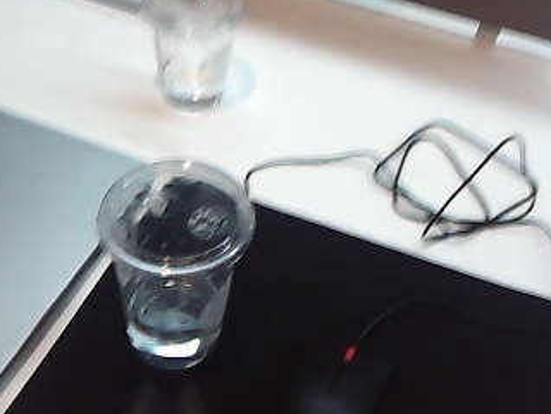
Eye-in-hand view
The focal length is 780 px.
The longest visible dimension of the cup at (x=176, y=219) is 5.2 inches.
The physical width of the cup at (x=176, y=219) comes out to 3.4 inches.
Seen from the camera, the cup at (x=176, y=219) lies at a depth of 19.0 inches.
